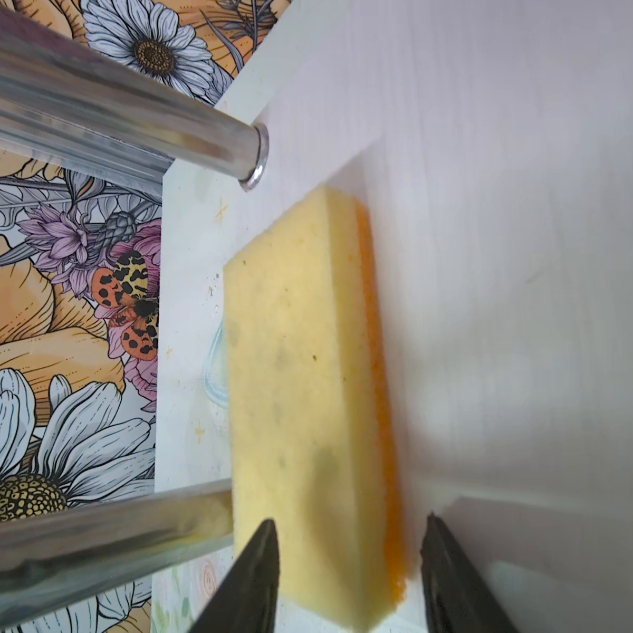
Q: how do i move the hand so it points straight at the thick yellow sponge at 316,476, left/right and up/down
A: Left 1.1 cm and up 0.7 cm.
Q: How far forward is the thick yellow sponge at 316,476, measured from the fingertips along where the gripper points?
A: Approx. 1.1 cm.
